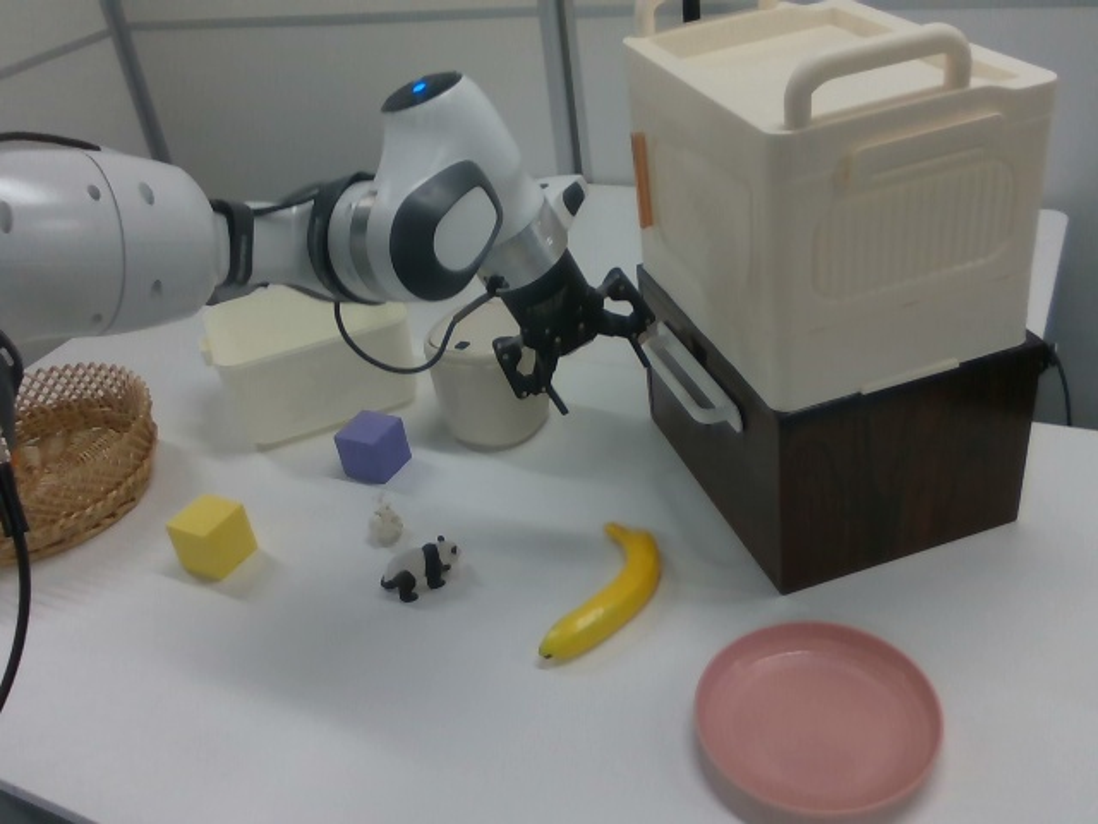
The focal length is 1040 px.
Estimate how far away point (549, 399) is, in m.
1.01
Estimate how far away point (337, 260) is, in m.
0.81
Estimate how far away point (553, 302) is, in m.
0.91
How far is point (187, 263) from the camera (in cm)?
61.9
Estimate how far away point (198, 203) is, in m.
0.63
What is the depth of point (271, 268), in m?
0.81
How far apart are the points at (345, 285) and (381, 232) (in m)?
0.07
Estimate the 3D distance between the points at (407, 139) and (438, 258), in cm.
9.4
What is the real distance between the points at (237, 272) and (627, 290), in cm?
34.8
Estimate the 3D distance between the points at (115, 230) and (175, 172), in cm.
6.6
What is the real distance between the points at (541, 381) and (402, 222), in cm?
26.8
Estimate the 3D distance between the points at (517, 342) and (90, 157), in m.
0.44
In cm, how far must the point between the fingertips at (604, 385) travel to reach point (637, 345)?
5.6
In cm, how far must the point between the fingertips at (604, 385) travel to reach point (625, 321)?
6.9
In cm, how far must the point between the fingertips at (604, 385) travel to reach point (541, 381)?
7.2
